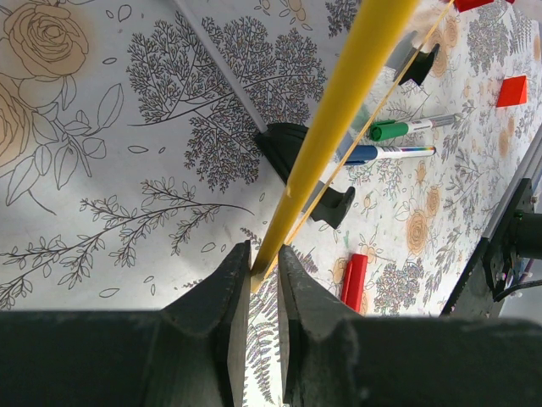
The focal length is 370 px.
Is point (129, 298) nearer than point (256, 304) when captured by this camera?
Yes

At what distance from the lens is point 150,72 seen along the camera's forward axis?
0.532ft

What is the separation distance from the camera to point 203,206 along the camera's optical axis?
18.3 cm

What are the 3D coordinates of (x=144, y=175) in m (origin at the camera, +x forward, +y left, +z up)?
(0.162, 0.057, 0.013)

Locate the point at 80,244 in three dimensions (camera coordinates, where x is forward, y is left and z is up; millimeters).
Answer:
(145, 77, -17)

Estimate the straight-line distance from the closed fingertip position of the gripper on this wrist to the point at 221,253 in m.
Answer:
0.049

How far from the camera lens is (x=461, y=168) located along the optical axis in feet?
1.318

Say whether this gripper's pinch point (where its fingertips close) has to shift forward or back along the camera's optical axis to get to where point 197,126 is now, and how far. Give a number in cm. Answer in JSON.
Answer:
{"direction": "forward", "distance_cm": 3.1}

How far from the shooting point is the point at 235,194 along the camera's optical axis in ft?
0.643

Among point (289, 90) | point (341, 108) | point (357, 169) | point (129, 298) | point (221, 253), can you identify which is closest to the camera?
point (341, 108)

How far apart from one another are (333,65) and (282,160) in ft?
0.275

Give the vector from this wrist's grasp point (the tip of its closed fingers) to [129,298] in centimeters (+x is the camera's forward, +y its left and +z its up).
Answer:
(1.0, 5.9, -2.1)

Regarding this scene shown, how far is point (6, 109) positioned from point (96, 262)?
0.066 metres

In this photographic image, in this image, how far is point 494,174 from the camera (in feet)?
1.556

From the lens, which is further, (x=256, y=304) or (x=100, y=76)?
(x=256, y=304)

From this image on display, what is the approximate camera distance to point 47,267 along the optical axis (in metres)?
0.138

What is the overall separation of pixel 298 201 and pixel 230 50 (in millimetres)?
134

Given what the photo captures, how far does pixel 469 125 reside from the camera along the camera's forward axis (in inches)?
16.18

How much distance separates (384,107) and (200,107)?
170mm

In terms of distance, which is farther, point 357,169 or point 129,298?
point 357,169

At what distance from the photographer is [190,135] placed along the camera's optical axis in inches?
6.96

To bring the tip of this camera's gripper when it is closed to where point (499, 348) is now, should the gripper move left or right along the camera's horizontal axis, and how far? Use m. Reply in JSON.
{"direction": "right", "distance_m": 0.024}

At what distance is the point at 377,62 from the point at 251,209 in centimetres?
15.3

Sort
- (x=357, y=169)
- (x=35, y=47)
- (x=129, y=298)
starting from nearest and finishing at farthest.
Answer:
(x=35, y=47) → (x=129, y=298) → (x=357, y=169)

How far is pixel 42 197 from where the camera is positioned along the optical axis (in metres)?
0.136

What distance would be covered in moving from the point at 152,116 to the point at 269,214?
0.086 meters

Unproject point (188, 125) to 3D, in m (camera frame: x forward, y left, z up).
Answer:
(0.176, 0.040, 0.037)
